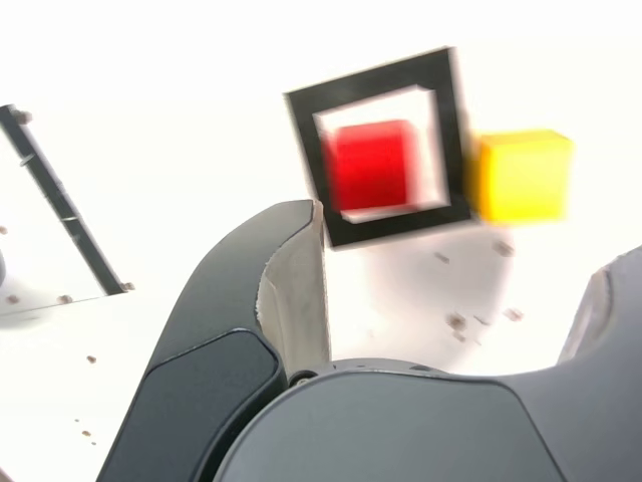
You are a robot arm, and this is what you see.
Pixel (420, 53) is 0.0 centimetres above the table.
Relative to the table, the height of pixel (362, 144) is 3.9 centimetres.
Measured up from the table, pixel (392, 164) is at 4.0 centimetres.
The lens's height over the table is 23.3 centimetres.
